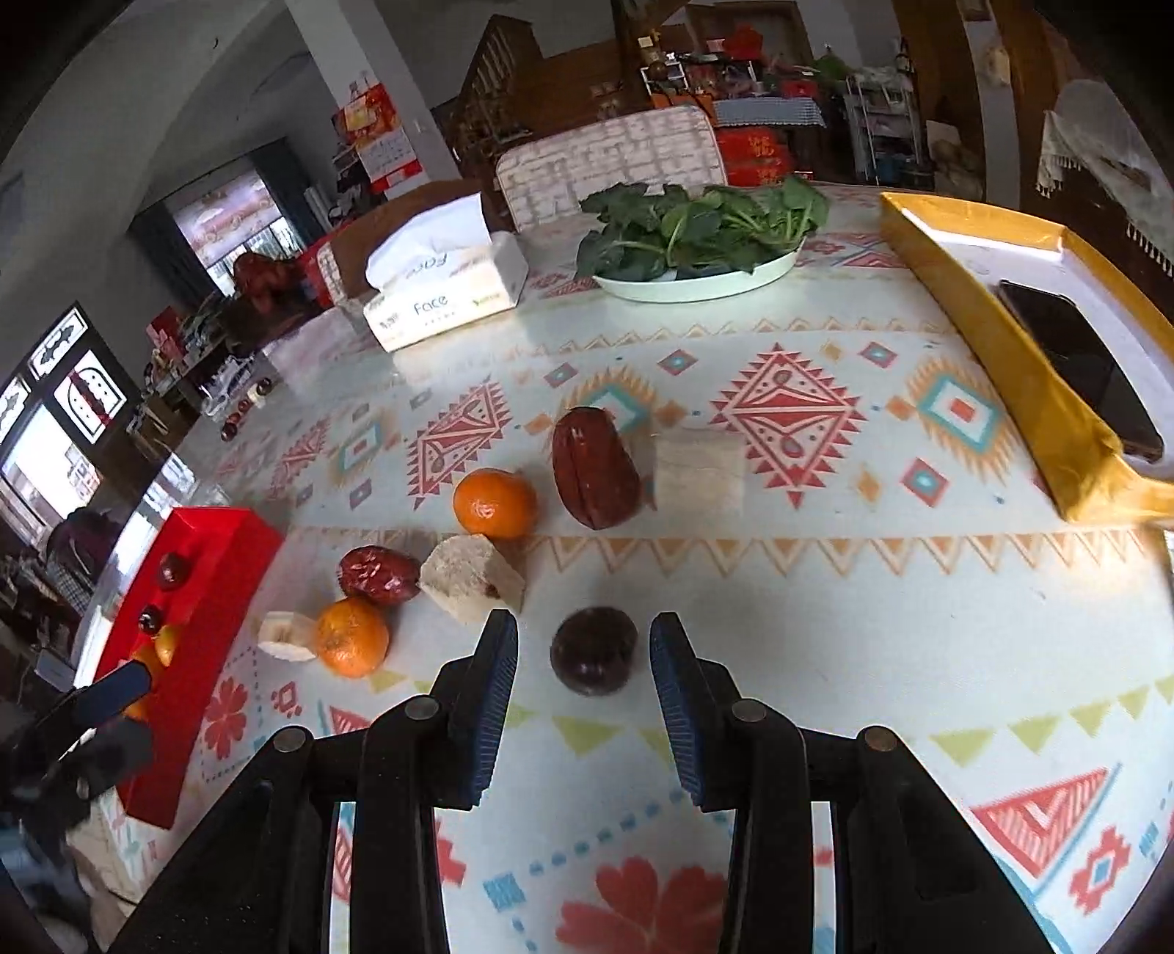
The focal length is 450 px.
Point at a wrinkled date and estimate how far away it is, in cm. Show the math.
Position in the image: (596, 481)
Opposite edges: (564, 415), (618, 523)
Apparent size = √((618 − 564)² + (523 − 415)²) = 121 px
Real size ≈ 4.6 cm
Distance from the camera = focal length × real size / apparent size = 450 × 4.6 / 121 = 17.1 cm
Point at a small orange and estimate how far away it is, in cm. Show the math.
Position in the image: (495, 505)
Opposite edges: (453, 503), (537, 503)
Apparent size = 537 − 453 = 84 px
Real size ≈ 3.4 cm
Distance from the camera = focal length × real size / apparent size = 450 × 3.4 / 84 = 18.2 cm
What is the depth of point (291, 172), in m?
4.239
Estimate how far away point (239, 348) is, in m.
2.624
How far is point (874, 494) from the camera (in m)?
0.147
